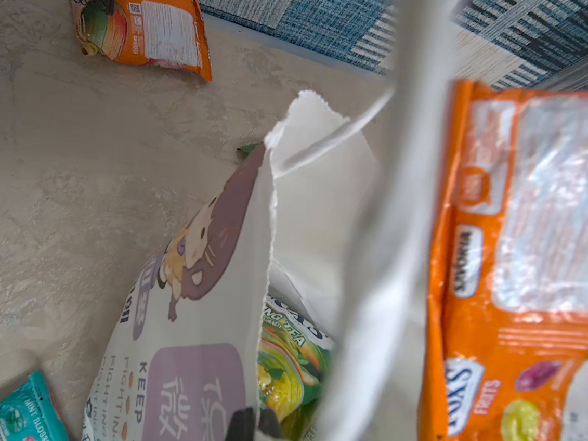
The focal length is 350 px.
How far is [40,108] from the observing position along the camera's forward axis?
319 millimetres

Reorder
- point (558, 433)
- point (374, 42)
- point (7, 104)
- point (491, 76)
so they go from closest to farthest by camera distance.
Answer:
point (558, 433)
point (7, 104)
point (374, 42)
point (491, 76)

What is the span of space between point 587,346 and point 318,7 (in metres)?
0.519

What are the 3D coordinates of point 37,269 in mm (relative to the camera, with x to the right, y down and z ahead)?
(-228, 40, 283)

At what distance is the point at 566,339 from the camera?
0.115 m

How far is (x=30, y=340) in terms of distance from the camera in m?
0.267

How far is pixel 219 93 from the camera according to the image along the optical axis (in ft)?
1.440

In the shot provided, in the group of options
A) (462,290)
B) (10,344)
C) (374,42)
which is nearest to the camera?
(462,290)

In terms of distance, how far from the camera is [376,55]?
0.627m

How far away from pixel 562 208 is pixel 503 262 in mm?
19

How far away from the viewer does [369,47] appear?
0.608 metres

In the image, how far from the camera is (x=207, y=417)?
0.338ft

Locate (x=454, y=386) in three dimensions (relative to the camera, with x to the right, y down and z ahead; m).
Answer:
(0.054, 0.053, 0.125)

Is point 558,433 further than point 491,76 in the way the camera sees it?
No

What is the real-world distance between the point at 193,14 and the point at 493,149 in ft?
1.364

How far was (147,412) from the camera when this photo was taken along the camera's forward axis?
0.140 m

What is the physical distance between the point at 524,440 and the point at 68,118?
1.332ft

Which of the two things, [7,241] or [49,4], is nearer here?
[7,241]

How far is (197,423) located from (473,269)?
0.096 m

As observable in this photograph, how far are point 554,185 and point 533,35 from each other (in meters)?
0.693

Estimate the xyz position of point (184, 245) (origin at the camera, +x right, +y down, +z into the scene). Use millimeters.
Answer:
(-50, 11, 151)

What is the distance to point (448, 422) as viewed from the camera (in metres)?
0.131

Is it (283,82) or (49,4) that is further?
(283,82)
